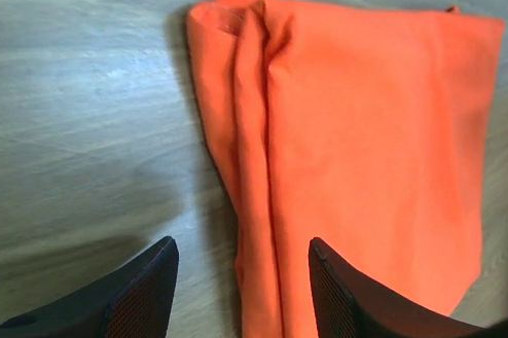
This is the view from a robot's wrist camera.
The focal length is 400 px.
> The orange cloth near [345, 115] closer than 10 centimetres to the fingertips? (Y/N)
Y
